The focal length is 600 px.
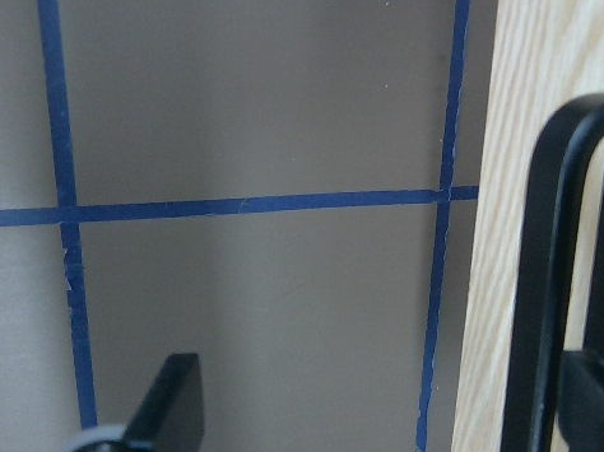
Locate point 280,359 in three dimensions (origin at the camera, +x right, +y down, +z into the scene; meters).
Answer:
(-0.014, 0.092, 0.414)

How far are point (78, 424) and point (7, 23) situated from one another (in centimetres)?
24.3

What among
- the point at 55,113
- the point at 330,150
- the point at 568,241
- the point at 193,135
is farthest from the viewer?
the point at 330,150

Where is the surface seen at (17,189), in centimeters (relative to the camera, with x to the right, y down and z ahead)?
(-15.7, -2.0, 33.8)

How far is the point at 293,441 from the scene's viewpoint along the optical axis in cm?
43.7

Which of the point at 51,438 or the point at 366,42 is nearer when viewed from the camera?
the point at 366,42

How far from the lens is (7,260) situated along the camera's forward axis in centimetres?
34.8

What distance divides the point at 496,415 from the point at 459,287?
206 mm

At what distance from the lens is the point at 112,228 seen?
14.08 inches

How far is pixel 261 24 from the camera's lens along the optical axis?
344mm

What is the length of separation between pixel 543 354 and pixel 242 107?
25.7 cm

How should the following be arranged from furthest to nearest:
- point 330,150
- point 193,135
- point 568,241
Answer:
point 330,150 → point 193,135 → point 568,241

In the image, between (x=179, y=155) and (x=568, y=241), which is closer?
(x=568, y=241)

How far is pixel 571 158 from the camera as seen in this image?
127 millimetres

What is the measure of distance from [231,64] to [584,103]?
247mm

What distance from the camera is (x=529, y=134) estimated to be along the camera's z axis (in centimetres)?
19.4

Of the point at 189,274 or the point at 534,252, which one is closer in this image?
the point at 534,252

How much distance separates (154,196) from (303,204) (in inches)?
3.61

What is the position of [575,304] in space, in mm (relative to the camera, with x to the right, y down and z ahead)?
(81, 23, 172)

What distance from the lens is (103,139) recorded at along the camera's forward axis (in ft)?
1.119

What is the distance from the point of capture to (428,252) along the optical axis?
41.9cm

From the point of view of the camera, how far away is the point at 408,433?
0.464m
